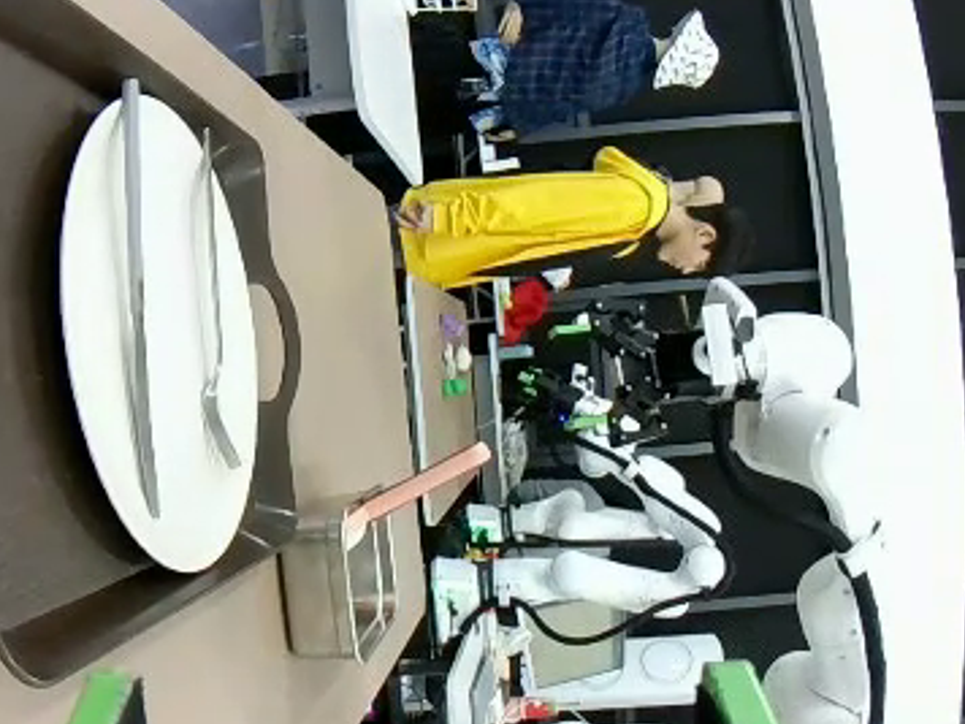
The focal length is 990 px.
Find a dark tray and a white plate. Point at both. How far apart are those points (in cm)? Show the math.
Dark tray: at (9, 538), depth ≈ 37.5 cm
White plate: at (174, 332), depth ≈ 54.1 cm
Offset in the image plane ≈ 10.1 cm
Depth offset = 54.1 - 37.5 = 16.6 cm
Straight-line distance = √(offset in the image plane² + depth offset²) = √(10.1² + 16.6²) = 19.4 cm
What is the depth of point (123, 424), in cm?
46.5
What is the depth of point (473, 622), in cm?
238.7
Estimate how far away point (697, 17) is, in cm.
303.3
